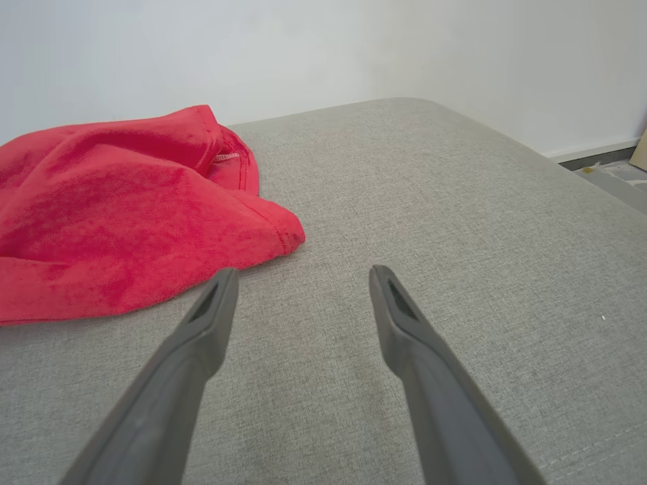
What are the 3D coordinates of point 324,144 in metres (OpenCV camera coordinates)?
(0.001, -0.104, 0.357)

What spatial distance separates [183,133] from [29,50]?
1.442ft

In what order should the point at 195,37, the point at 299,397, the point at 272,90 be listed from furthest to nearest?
1. the point at 272,90
2. the point at 195,37
3. the point at 299,397

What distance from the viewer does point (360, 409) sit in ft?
0.52

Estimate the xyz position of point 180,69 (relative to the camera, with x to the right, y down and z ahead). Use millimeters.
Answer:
(-238, -288, 554)

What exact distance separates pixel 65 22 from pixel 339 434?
0.66m

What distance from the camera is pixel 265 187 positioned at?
11.40 inches

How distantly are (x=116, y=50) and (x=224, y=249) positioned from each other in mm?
508

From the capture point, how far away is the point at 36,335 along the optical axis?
0.611 feet

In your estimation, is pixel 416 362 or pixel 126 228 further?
pixel 126 228

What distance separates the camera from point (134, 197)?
0.22 m

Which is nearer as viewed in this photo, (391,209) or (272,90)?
(391,209)

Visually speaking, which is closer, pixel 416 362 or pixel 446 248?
pixel 416 362

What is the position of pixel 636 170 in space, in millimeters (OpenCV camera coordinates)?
(838, -194, 877)

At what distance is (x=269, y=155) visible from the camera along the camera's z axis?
13.45 inches

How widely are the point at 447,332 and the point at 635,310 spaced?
0.12 meters

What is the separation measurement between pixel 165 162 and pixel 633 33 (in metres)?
1.02

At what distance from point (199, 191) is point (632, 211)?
0.34 m

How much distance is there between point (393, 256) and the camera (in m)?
0.22

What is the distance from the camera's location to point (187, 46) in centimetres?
54.1

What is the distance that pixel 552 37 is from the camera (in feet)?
2.25

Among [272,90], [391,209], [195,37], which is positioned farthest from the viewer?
[272,90]

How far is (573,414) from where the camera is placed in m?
0.15
